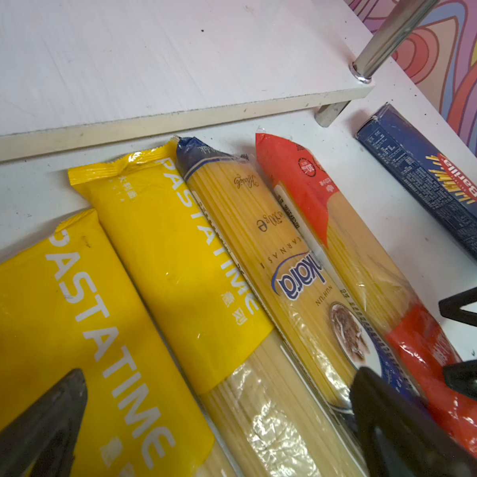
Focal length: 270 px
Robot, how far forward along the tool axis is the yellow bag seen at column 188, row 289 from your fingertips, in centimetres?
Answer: 8
